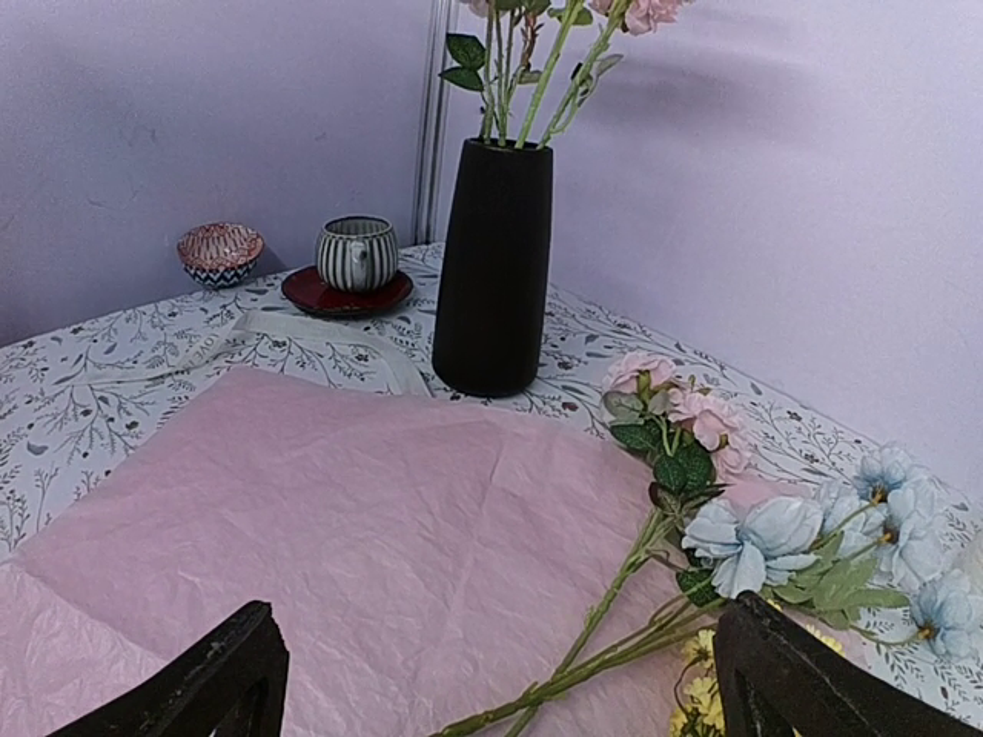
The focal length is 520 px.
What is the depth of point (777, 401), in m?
0.52
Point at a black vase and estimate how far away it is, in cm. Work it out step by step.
Position in the image: (496, 254)
Opposite edges: (442, 263), (547, 276)
Span in the image = √((547 - 442)² + (276 - 263)²) = 106 px
True span ≈ 8.8 cm
Distance = focal length · true span / span in the image = 520 · 8.8 / 106 = 43.2 cm
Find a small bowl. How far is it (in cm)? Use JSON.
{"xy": [220, 252], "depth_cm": 61.0}
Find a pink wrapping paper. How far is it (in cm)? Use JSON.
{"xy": [432, 545], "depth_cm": 30.3}
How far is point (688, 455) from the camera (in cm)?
36.8
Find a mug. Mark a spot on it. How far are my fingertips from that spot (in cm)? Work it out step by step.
Where the fingertips would meet: at (500, 633), depth ≈ 9.3 cm
Mug: at (357, 246), depth ≈ 54.8 cm
Ahead = object depth - fingertip depth = 54.8 - 9.3 = 45.5 cm
Right of the fingertips ≈ -15.1 cm
Down from the fingertips ≈ -18.3 cm
Distance = √(ahead² + right² + down²) = √(45.5² + (-15.1)² + (-18.3)²) = 51.3 cm
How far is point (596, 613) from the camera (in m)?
0.26
